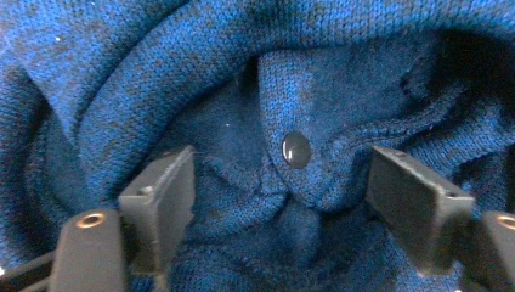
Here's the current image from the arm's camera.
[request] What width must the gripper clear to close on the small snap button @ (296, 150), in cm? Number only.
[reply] 1.1
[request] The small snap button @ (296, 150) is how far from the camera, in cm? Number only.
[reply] 9.6
